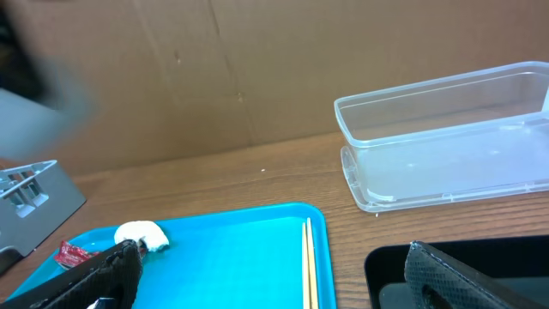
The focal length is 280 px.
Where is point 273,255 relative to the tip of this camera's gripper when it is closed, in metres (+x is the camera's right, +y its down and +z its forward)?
(0.002, 0.090, 0.246)

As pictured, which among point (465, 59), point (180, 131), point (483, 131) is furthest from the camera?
point (180, 131)

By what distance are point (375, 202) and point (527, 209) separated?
0.543ft

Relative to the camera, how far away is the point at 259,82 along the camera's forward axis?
0.59 metres

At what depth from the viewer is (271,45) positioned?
549 mm

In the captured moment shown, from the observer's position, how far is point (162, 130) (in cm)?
66.5

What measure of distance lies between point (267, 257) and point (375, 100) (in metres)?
0.30

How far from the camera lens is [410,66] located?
0.55m

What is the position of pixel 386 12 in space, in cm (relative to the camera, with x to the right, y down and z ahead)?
(20.9, -25.8, 50.6)

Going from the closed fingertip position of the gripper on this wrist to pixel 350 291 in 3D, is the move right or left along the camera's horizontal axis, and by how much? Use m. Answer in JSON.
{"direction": "right", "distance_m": 0.079}

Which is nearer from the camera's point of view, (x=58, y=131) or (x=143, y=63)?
(x=143, y=63)

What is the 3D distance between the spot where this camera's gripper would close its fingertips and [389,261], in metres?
0.21

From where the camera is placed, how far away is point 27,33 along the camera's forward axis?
1.916 ft

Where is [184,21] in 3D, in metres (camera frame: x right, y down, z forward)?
(-0.172, -0.259, 0.542)

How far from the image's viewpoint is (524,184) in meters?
0.34

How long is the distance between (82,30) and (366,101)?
1.914 feet

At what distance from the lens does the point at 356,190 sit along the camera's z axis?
16.30 inches

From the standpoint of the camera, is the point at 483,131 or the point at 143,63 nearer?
the point at 483,131

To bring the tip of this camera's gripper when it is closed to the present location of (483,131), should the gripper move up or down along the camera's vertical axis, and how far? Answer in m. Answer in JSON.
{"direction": "up", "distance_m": 0.058}

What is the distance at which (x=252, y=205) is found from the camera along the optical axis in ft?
1.47

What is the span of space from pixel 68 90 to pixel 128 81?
15.6 centimetres

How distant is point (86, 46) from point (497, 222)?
2.516 ft

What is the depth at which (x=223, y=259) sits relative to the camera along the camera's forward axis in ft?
1.16

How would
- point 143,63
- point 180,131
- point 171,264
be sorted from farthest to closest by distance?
point 180,131
point 143,63
point 171,264

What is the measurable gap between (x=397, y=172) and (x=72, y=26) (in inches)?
26.43

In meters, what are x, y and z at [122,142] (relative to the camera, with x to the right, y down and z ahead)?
(-0.375, -0.028, 0.693)

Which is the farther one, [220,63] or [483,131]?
[220,63]
